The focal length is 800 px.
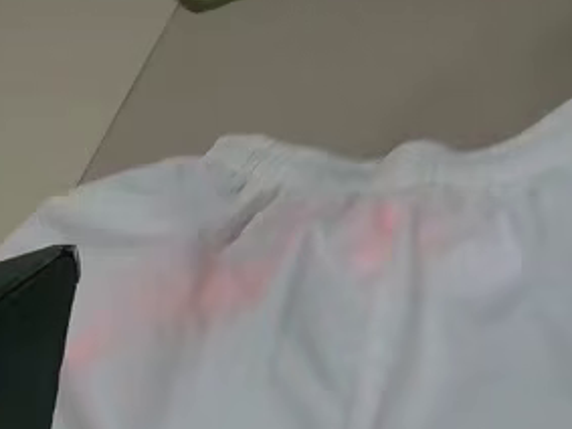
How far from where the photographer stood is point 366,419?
25.2 cm

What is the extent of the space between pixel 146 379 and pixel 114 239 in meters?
0.069

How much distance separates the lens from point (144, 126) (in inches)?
17.81

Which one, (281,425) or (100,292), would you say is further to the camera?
(100,292)

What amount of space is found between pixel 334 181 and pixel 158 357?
0.110 meters

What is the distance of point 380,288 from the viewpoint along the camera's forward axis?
289 mm

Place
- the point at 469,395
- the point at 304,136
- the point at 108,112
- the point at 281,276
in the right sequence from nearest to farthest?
the point at 469,395, the point at 281,276, the point at 304,136, the point at 108,112

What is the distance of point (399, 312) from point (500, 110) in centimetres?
13.8

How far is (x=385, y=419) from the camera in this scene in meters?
0.251

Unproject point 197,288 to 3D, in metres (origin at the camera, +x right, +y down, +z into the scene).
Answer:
(-0.035, 0.029, 0.308)

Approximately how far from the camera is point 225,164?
365mm

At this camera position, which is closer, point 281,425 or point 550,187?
point 281,425

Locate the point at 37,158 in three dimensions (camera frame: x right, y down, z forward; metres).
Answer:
(-0.145, -0.032, 0.458)

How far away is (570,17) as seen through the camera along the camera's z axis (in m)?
0.417

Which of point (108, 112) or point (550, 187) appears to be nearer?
point (550, 187)

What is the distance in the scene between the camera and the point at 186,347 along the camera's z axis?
0.287 m

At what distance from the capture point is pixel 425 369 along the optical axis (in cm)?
26.2

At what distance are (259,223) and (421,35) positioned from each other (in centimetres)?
17.3

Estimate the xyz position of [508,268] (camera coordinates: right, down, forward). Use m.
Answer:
(0.079, 0.019, 0.284)

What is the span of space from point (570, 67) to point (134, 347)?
245mm

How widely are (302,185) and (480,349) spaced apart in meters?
0.118

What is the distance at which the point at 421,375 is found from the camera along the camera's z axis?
0.856 ft

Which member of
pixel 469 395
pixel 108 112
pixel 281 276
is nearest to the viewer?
pixel 469 395
